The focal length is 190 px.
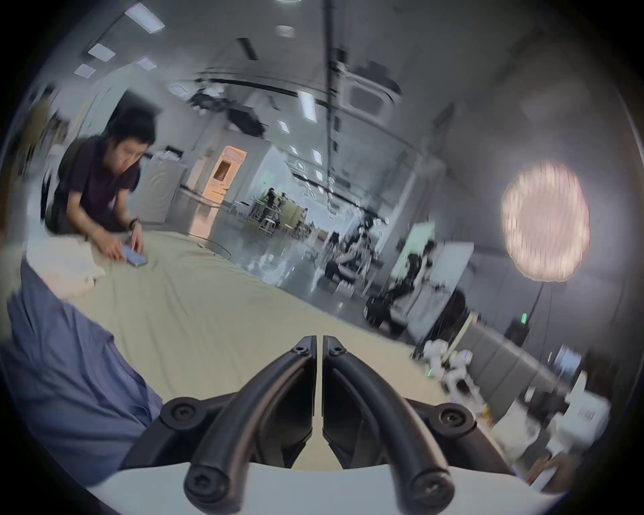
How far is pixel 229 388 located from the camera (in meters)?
0.306

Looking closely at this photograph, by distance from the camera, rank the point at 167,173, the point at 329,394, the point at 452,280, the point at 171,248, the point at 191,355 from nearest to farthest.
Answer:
the point at 329,394 → the point at 191,355 → the point at 171,248 → the point at 167,173 → the point at 452,280

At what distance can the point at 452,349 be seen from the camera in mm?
1015

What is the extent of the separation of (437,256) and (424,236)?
722 mm

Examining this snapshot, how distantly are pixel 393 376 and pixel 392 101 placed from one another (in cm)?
350.4

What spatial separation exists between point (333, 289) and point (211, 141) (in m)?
6.331

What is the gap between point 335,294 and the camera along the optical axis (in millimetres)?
3433

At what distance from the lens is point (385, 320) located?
2531 millimetres

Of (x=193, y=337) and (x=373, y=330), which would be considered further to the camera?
(x=373, y=330)

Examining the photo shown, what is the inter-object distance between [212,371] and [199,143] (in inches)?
288.73

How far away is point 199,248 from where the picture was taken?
804 millimetres

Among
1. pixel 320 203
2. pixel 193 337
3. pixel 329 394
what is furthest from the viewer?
pixel 320 203

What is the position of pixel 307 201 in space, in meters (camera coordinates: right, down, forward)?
(-0.569, -2.162, 6.940)

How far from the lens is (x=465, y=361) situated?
2.594 feet

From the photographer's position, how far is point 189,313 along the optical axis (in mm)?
423

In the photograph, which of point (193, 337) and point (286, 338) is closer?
point (193, 337)

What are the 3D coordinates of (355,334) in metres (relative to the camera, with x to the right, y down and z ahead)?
(0.180, 0.416, 0.970)

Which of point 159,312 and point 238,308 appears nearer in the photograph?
point 159,312

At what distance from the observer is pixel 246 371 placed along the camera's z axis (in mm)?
377

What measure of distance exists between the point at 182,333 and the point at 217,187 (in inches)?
258.55

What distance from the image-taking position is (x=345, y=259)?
411.3 centimetres

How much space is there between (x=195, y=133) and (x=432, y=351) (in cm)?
788.9

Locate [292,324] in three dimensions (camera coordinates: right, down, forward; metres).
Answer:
(-0.120, 0.262, 0.718)
